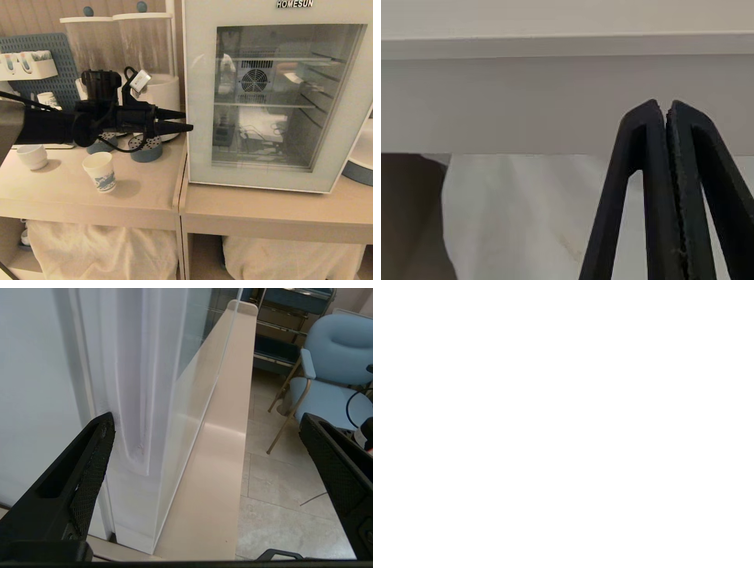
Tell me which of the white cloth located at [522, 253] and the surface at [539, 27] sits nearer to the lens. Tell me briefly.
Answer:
Should be the surface at [539, 27].
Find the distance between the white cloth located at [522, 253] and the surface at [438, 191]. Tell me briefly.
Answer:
I get 34.2 cm.
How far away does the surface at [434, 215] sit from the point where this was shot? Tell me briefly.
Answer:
92.3 cm or so.
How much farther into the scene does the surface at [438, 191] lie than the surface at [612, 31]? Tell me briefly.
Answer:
By about 61.1 cm.
